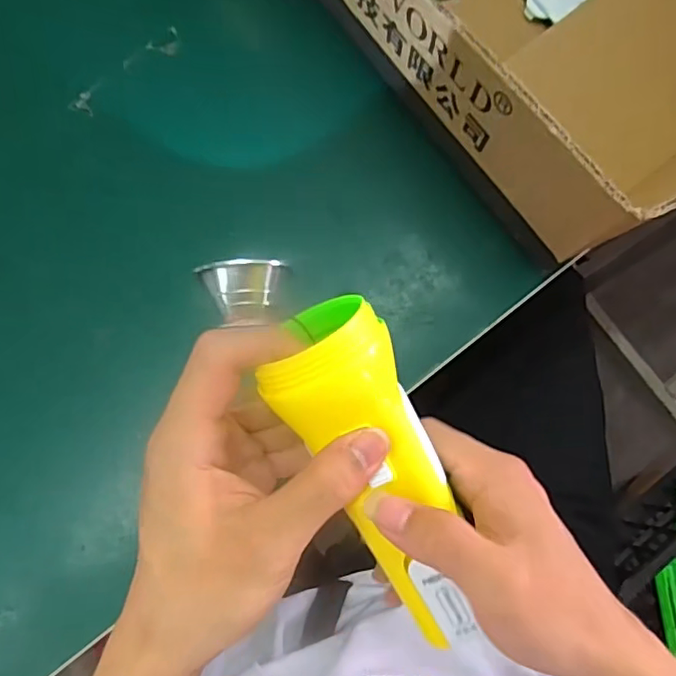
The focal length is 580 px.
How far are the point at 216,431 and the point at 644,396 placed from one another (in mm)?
1086

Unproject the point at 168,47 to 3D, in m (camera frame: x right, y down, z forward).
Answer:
(-0.100, -0.166, 0.373)

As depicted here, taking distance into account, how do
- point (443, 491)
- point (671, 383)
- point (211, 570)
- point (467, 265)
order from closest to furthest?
point (211, 570) → point (443, 491) → point (467, 265) → point (671, 383)

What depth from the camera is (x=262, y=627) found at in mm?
406

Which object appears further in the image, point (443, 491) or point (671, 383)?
point (671, 383)

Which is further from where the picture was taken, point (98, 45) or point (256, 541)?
point (98, 45)

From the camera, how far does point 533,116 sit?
0.266 m

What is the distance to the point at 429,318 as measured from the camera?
343 mm

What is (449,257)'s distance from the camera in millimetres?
357

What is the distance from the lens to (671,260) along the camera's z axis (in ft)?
3.539

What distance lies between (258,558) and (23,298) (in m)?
0.234

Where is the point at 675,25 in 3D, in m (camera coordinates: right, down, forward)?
(0.194, -0.174, 0.364)

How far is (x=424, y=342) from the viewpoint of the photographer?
1.118 ft

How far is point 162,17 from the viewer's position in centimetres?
37.4

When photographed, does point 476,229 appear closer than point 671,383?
Yes

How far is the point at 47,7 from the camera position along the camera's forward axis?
0.370m

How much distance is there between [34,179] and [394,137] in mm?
211

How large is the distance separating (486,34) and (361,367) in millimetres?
257

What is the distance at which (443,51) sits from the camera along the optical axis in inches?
11.39

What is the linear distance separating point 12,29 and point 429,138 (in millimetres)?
251

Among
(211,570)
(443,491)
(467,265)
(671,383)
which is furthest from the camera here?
(671,383)

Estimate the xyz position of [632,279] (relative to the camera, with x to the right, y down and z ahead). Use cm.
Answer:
(53.3, -9.5, 107.5)

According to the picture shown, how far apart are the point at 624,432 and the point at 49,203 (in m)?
1.087
